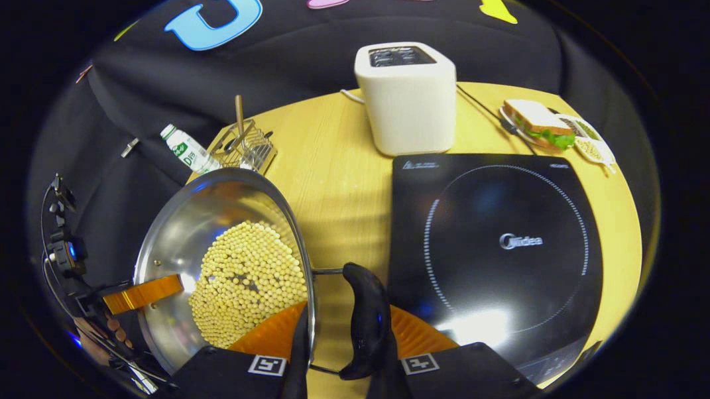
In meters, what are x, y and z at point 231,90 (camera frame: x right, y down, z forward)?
(-0.408, -0.433, 0.545)

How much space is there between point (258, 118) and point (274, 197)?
23.40 inches

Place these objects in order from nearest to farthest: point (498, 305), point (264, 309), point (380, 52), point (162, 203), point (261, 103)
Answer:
point (498, 305)
point (264, 309)
point (380, 52)
point (261, 103)
point (162, 203)

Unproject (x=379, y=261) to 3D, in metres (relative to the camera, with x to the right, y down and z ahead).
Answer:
(0.032, 0.088, 0.256)

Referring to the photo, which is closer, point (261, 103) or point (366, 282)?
point (366, 282)

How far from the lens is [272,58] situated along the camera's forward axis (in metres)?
0.46

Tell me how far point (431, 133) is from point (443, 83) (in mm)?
93

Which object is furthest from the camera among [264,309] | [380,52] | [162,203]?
[162,203]

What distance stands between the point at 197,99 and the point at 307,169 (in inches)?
23.93

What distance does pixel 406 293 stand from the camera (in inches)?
7.07

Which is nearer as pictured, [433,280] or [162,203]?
[433,280]

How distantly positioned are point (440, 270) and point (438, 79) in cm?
24.0

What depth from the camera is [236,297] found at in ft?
0.63

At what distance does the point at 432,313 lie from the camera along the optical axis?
16.0 cm

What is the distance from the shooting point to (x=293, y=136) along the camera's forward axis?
466mm

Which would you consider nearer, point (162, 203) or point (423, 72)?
point (423, 72)

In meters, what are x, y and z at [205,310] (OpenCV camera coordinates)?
(-0.194, 0.163, 0.190)

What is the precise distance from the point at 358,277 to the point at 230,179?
0.539ft

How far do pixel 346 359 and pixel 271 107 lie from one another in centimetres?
78.6

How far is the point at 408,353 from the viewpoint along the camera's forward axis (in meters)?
0.07

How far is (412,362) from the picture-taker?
0.06m

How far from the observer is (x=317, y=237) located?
0.30 metres

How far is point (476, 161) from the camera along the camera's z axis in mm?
237
